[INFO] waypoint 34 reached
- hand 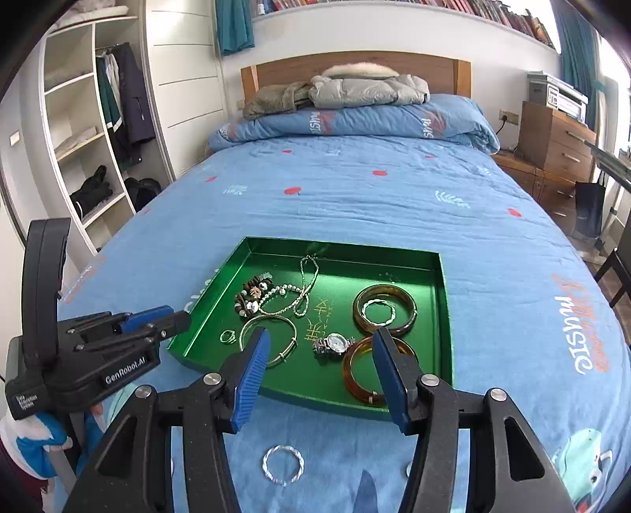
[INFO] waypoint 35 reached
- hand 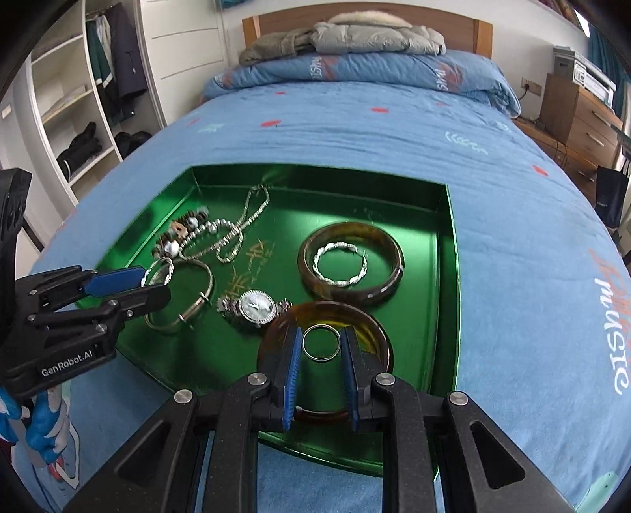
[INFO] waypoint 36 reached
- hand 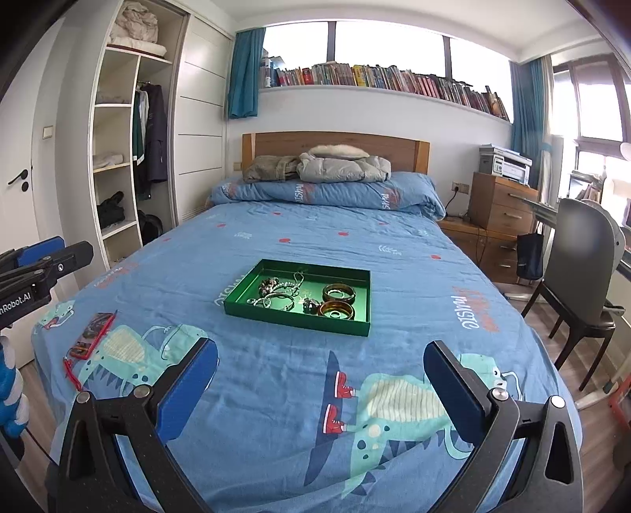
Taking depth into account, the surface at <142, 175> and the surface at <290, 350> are 152.9 cm apart.
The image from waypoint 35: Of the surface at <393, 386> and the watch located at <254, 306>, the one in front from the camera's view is the surface at <393, 386>.
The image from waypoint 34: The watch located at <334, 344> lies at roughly 24.1 cm from the camera.
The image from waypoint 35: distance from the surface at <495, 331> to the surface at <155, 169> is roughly 56.6 cm
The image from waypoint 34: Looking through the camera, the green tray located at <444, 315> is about 24.5 cm away.
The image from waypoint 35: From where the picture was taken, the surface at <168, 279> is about 18.3 cm away.
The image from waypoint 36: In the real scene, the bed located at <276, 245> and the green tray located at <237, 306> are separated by 41.0 cm, point to point.
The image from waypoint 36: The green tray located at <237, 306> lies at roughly 47.0 cm from the camera.
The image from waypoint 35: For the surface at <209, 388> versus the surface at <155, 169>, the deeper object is the surface at <155, 169>.
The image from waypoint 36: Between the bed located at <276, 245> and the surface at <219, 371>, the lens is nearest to the surface at <219, 371>.
